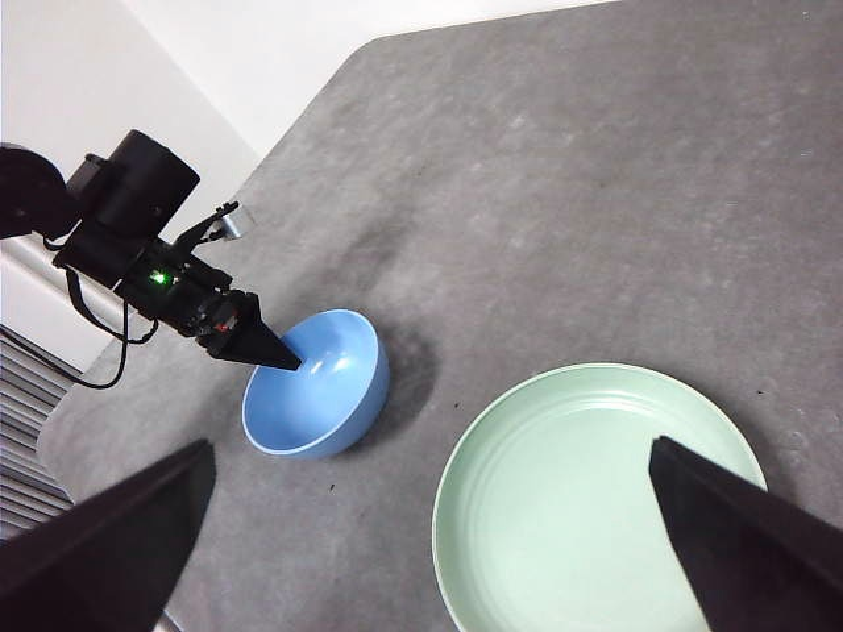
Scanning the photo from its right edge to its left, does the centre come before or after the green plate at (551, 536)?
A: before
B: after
B
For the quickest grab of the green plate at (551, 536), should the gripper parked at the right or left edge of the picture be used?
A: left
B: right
B
